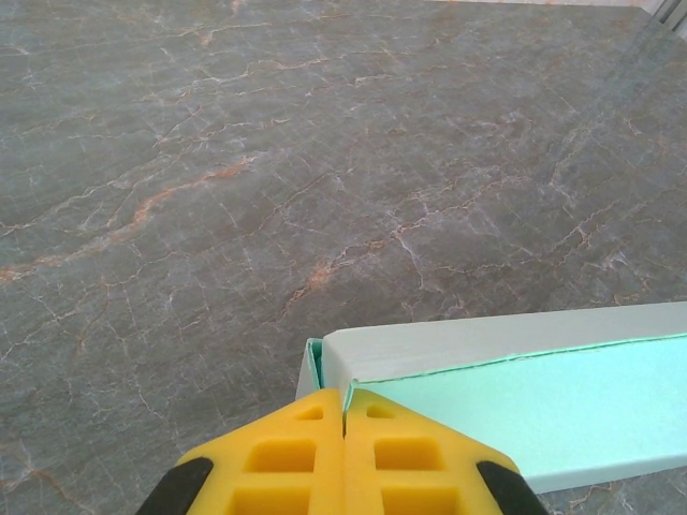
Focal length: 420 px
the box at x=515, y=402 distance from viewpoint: 10.1 cm
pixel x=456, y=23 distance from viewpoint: 46.5 cm
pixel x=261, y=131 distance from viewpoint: 31.0 cm
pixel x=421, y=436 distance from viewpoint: 7.1 cm
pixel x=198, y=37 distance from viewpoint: 36.8 cm
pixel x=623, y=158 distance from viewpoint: 36.4 cm
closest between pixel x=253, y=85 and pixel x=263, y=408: pixel x=263, y=408
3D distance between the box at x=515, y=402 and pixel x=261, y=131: 26.4 cm
